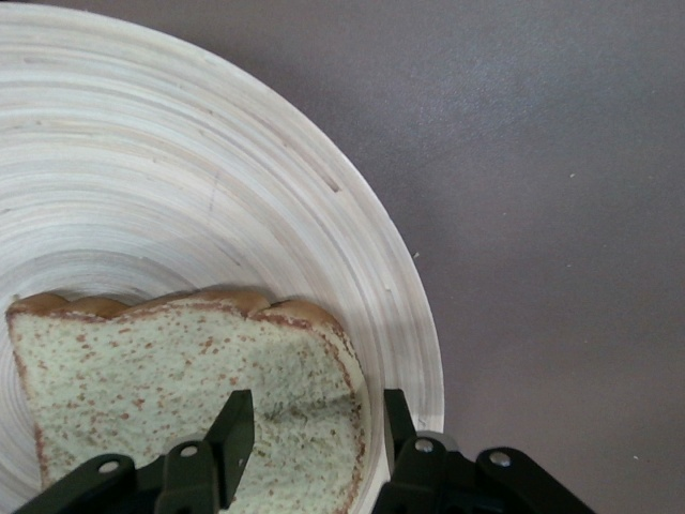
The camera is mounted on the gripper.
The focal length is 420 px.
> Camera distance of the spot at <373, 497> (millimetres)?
Roughly 176 mm.
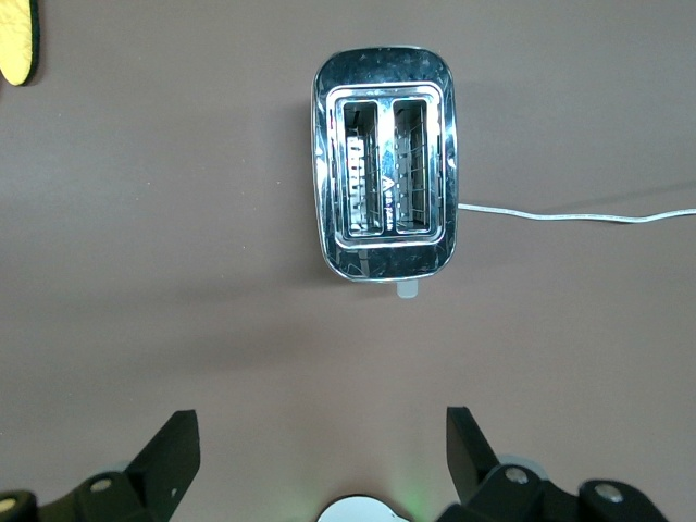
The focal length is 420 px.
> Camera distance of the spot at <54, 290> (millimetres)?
Roughly 632 mm.
